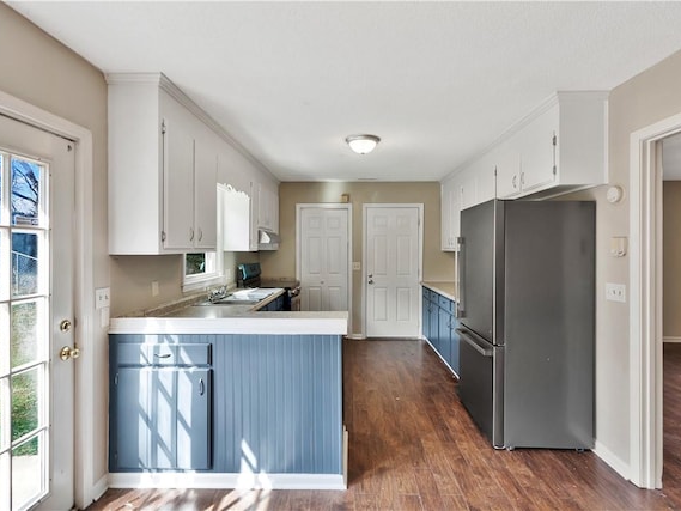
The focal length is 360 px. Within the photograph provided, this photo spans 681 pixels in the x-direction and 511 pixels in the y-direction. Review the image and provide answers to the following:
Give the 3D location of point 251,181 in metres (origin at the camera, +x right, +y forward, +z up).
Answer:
(-0.96, 3.93, 0.81)

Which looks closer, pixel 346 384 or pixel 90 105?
pixel 90 105

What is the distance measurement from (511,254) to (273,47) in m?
1.92

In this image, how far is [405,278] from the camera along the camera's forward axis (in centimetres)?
539

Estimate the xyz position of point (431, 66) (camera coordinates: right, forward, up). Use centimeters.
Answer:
(49, 194, 101)

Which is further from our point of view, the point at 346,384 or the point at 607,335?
the point at 346,384

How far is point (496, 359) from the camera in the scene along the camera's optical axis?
8.09 feet

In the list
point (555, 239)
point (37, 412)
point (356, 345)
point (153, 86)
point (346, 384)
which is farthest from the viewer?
point (356, 345)

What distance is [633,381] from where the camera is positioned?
2.13 m

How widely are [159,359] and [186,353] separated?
0.51ft

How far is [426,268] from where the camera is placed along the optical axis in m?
5.38

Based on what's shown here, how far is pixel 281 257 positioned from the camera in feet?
17.8

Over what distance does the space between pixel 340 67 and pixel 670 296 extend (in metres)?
5.87

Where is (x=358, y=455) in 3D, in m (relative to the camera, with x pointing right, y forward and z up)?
(0.12, 2.41, -1.33)

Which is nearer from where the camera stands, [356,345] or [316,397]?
[316,397]

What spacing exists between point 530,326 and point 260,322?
5.88ft

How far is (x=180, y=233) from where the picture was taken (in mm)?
2300

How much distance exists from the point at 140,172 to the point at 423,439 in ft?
8.38

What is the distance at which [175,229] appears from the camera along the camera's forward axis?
2.24 metres

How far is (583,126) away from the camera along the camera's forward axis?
2339mm

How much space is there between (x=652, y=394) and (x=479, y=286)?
1.12 metres

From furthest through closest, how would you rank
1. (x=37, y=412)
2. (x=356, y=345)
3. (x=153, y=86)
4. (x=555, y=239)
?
(x=356, y=345) → (x=555, y=239) → (x=153, y=86) → (x=37, y=412)

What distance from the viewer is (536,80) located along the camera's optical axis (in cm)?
213
